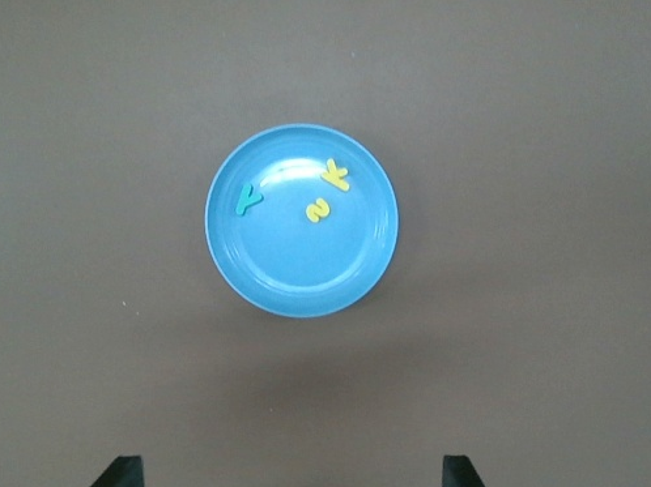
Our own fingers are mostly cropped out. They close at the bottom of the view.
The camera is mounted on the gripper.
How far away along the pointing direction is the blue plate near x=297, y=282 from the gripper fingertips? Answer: about 0.386 m
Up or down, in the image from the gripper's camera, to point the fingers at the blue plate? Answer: up
